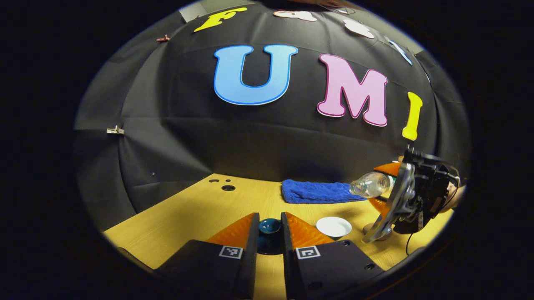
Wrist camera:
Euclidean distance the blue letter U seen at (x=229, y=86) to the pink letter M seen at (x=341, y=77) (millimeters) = 421
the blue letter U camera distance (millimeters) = 414
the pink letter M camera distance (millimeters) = 381
